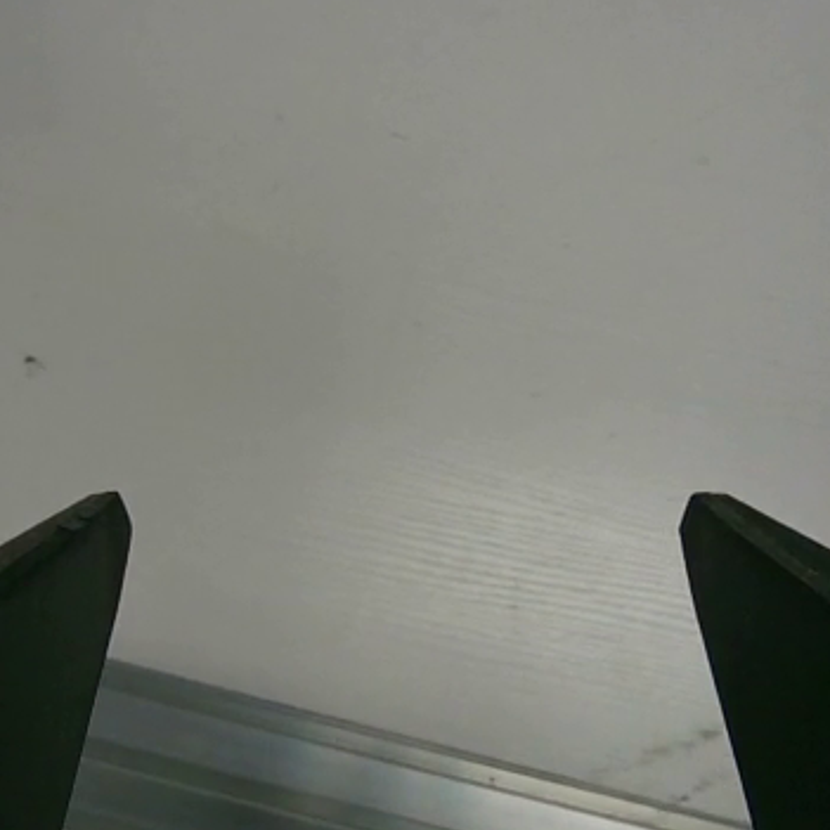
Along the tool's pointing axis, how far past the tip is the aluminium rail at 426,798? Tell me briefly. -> 1.5 in from the fingertips.
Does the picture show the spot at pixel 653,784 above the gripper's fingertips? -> No.
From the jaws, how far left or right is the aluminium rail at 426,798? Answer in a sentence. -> That's 0.3 in right.
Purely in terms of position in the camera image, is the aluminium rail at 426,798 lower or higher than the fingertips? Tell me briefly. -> In the camera image, the aluminium rail at 426,798 appears lower than the fingertips.
